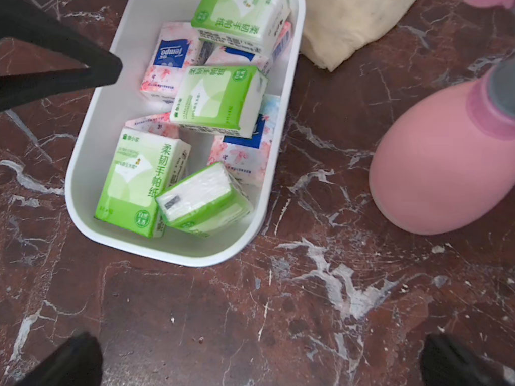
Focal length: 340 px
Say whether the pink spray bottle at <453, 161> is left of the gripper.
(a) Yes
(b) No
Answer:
(b) No
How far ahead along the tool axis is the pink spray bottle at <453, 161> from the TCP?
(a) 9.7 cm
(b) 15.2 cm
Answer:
(a) 9.7 cm
